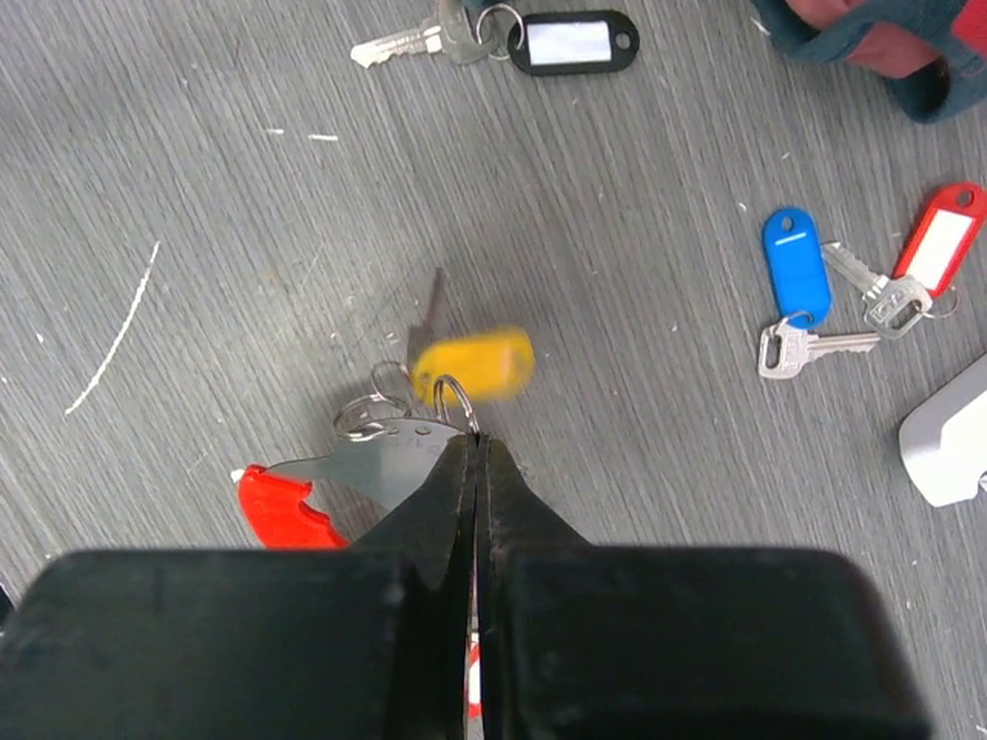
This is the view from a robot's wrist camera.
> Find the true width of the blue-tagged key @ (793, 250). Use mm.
21 mm.
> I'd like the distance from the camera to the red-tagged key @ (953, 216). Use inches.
9.2 in.
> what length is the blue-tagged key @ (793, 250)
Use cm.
4.9 cm.
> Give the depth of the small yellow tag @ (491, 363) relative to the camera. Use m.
0.207 m.
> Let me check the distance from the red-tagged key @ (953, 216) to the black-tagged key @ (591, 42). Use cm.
15.6 cm.
